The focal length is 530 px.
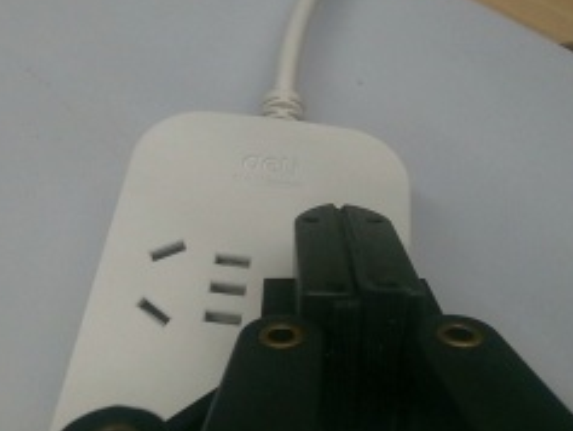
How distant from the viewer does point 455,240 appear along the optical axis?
0.517ft

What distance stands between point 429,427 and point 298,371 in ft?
0.061

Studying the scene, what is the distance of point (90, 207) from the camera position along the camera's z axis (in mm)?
155

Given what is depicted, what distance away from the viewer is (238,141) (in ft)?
0.430

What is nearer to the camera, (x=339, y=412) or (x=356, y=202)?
(x=339, y=412)

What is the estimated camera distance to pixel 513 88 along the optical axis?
0.188 metres

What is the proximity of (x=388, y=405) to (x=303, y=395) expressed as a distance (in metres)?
0.022

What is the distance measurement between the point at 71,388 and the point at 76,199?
0.070 metres

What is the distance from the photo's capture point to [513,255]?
15.7 centimetres

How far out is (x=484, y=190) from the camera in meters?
0.167

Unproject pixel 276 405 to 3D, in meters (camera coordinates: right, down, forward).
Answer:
(-0.001, 0.021, 0.058)

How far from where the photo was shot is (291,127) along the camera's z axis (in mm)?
134

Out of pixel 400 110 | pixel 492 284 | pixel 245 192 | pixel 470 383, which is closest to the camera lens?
pixel 470 383

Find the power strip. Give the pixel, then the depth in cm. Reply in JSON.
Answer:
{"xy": [180, 291], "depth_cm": 11.1}

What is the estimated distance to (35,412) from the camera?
12.7 cm

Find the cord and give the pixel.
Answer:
[296, 25]

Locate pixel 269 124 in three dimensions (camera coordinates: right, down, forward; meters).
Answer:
(-0.004, -0.023, 0.134)

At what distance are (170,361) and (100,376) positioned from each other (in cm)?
1.4

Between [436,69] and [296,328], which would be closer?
[296,328]
